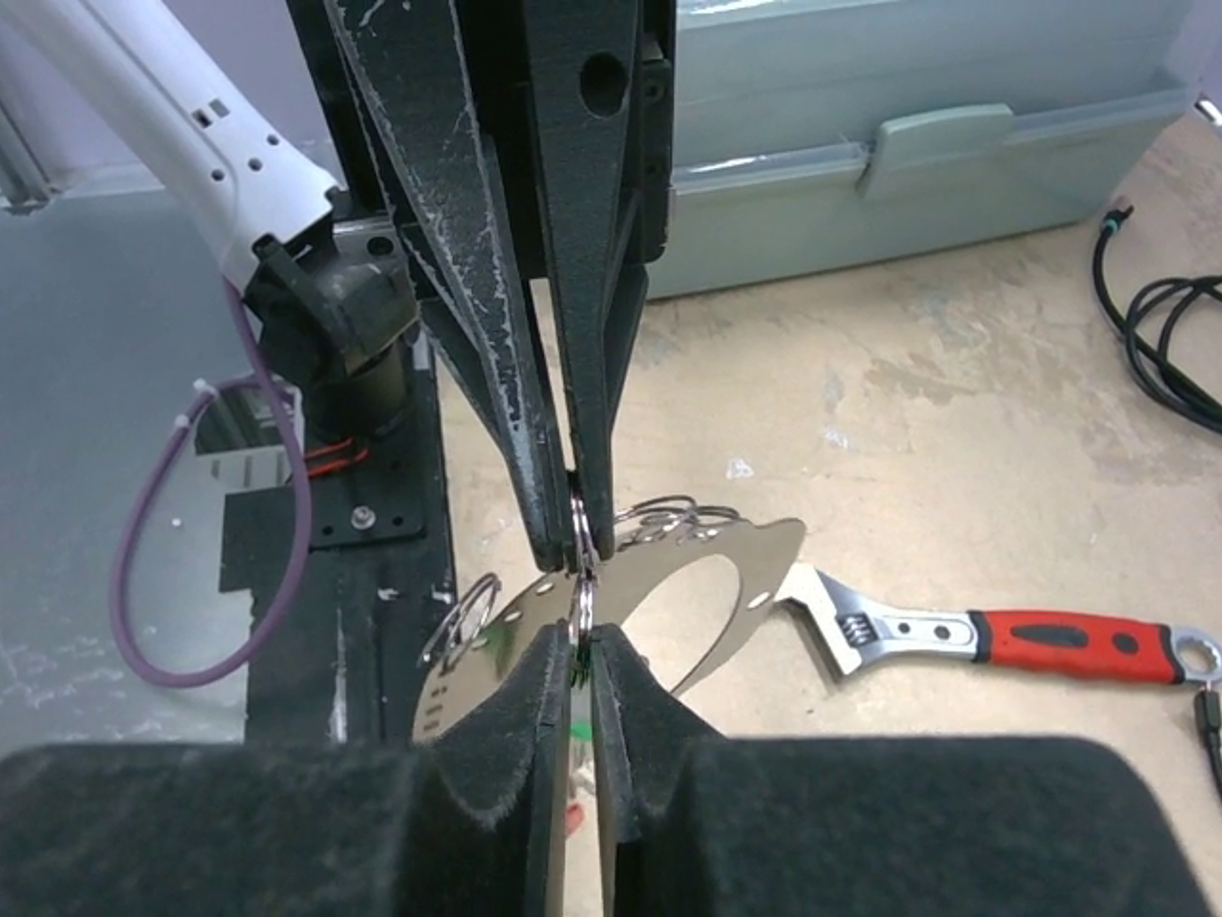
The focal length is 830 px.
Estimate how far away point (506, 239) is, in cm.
14.0
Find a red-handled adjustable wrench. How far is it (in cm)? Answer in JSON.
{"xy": [1074, 644], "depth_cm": 43.6}
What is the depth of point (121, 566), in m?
0.47
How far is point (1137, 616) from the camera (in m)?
0.46
